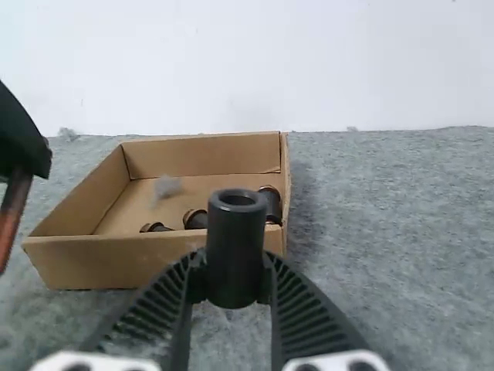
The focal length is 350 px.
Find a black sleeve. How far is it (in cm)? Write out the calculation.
Location: (235, 247)
Edge pixels: (232, 308), (238, 188)
Apparent size = √((238 − 232)² + (308 − 188)²) = 120 px
Actual size ≈ 3.9 cm
Distance from the camera = focal length × actual size ÷ apparent size = 350 × 3.9 ÷ 120 = 11.4 cm
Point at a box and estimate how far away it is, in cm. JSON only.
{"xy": [153, 255], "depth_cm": 20.4}
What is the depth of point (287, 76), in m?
0.405
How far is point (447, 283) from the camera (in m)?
0.195
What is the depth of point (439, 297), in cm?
18.8
